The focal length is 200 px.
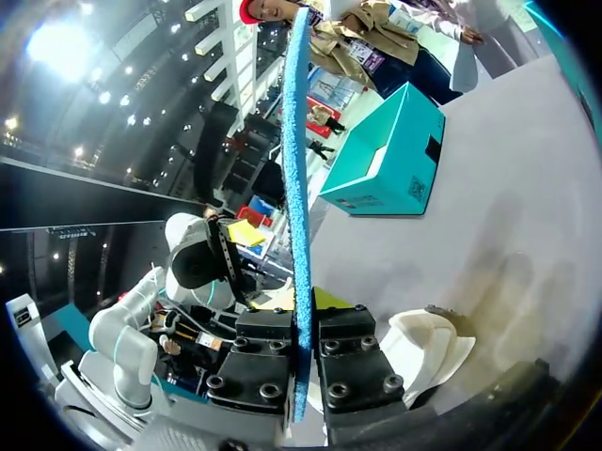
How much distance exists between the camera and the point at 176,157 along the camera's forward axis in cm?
611.8

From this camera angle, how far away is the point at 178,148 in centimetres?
596.4

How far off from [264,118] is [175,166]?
404.3 centimetres

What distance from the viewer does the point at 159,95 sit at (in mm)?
3792

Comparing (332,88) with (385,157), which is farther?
(332,88)

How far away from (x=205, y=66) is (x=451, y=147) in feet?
23.719

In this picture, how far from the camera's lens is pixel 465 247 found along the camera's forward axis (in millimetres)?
230

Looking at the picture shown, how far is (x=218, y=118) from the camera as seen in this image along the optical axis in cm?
650.2

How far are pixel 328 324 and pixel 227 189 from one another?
25.782 ft

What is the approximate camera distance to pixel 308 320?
7.8 cm

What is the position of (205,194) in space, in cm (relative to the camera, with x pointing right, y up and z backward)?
(-388.9, 83.7, -707.2)

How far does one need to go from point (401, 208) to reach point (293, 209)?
1.261ft

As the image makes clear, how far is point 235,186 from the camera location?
23.735ft

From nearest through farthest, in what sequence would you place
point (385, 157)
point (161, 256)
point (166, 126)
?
point (385, 157)
point (166, 126)
point (161, 256)

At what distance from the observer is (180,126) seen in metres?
5.410

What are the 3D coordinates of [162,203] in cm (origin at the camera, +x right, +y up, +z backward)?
(-557.1, 50.6, -631.8)

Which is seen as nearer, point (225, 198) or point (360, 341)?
point (360, 341)

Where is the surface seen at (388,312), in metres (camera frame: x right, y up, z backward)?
(0.154, -0.179, -0.318)

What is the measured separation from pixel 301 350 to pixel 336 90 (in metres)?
8.503

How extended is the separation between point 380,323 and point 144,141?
697.9cm

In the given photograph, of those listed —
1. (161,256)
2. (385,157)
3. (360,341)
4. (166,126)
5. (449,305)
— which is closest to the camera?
(360,341)

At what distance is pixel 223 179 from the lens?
714.3cm

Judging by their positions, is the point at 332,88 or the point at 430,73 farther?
the point at 332,88
